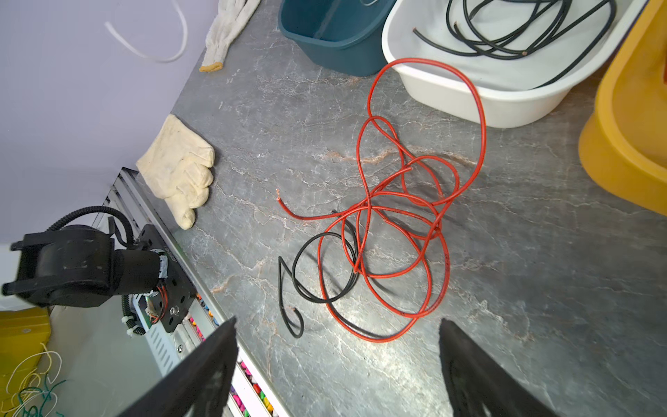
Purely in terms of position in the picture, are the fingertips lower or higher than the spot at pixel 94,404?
higher
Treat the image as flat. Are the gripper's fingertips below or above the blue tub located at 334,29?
below
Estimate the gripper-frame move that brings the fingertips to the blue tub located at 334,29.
right: 0.001 m; up: 0.142 m; forward: 0.343 m
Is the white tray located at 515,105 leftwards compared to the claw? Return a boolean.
false
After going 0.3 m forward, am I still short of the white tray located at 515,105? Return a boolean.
false
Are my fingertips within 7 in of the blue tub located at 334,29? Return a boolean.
false
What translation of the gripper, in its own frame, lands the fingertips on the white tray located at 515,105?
right: 0.131 m; up: 0.069 m; forward: 0.117 m
